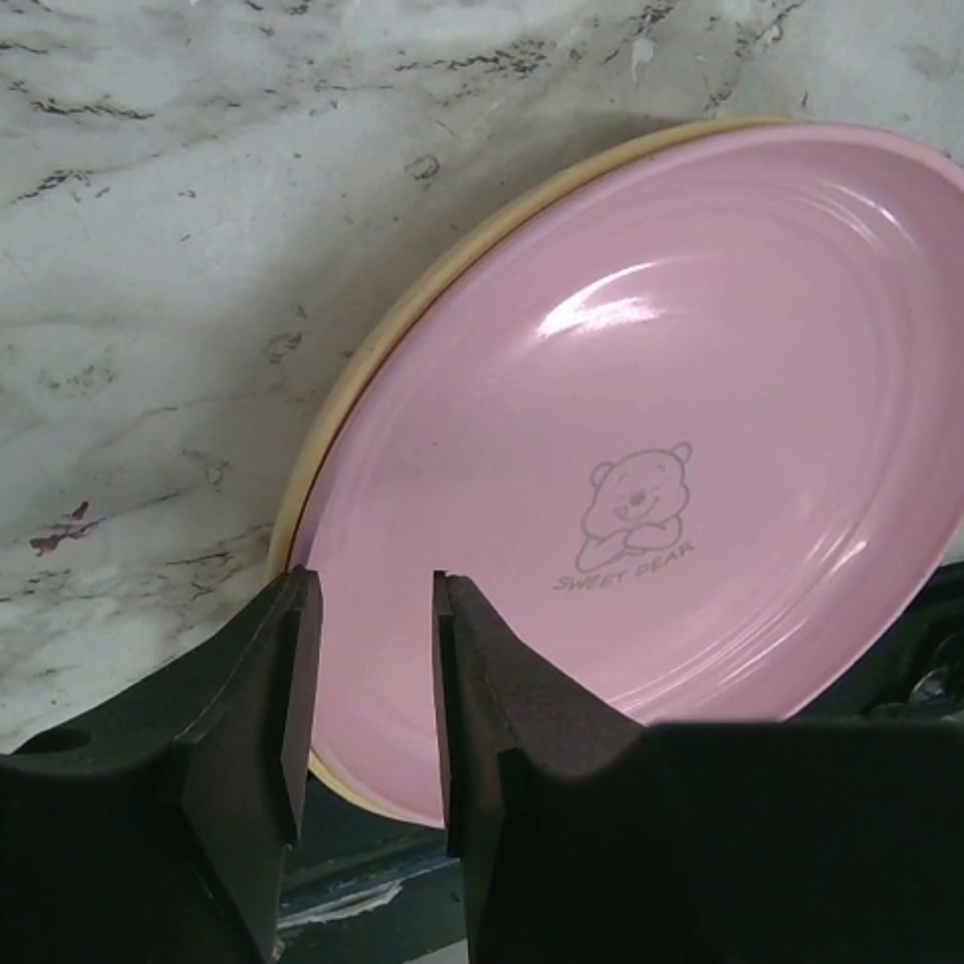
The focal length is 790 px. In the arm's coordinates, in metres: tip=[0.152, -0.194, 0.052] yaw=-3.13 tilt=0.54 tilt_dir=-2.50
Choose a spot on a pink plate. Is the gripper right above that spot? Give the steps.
Pink plate: at (695, 422)
Going straight down, the gripper lands at: (332, 529)
Gap right in the picture ~ 0.101 m
Gap up in the picture ~ 0.002 m
Picture right, in the arm's axes = (cos(yaw), sin(yaw)) = (cos(-3.13), sin(-3.13)) = (-1.000, -0.012)
Picture up, in the arm's axes = (-sin(yaw), cos(yaw)) = (0.012, -1.000)
Move = gap right * picture right + gap up * picture up = 0.101 * (-1.000, -0.012) + 0.002 * (0.012, -1.000) = (-0.101, -0.003) m
Target = tip + move = (0.152, -0.194) + (-0.101, -0.003) = (0.051, -0.197) m
Length of the move = sqrt((-0.101)**2 + (-0.003)**2) = 0.101 m
Lined up (within 0.02 m)? 0.101 >= 0.02, so no
